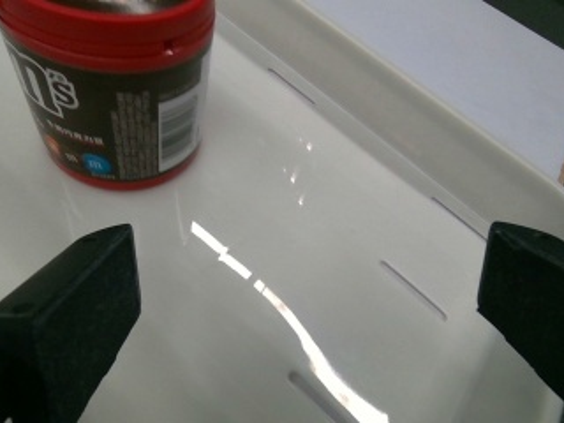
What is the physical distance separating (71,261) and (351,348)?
110mm

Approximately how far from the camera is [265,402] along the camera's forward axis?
129 millimetres

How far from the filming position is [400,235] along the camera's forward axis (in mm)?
184

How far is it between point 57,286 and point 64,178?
104 mm

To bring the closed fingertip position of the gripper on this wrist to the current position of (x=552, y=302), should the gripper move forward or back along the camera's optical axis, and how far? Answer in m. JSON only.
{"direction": "back", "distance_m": 0.040}

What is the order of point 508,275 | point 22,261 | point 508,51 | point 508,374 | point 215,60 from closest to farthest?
1. point 508,275
2. point 22,261
3. point 508,374
4. point 215,60
5. point 508,51

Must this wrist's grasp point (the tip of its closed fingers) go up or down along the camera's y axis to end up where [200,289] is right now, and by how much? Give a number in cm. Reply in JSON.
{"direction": "down", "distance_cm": 2.3}

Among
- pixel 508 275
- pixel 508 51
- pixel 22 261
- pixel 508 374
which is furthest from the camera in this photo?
pixel 508 51

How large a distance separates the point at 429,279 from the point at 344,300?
0.045 meters

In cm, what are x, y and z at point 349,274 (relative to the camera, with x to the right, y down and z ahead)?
(2.9, 2.7, 16.5)

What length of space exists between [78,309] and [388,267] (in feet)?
0.447

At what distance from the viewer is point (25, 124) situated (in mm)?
159

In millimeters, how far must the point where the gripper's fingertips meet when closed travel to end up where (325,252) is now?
57

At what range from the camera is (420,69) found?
27.4 cm

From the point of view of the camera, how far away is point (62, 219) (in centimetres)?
14.1

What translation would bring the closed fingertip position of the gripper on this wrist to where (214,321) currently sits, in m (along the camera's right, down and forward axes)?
(-0.031, 0.033, 0.025)

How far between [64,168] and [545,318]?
157 millimetres

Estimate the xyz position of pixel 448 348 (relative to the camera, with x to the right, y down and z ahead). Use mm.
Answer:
(69, 57, 160)

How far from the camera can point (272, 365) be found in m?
0.136

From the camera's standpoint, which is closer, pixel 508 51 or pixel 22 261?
pixel 22 261

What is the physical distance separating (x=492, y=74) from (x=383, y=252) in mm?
212

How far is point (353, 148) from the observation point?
0.680 feet

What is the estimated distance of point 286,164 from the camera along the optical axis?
188 mm

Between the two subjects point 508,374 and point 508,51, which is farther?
point 508,51

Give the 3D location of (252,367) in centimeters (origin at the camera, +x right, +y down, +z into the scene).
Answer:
(-1.0, 5.5, 13.4)

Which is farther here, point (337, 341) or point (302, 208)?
point (302, 208)

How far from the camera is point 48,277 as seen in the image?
6.6 centimetres
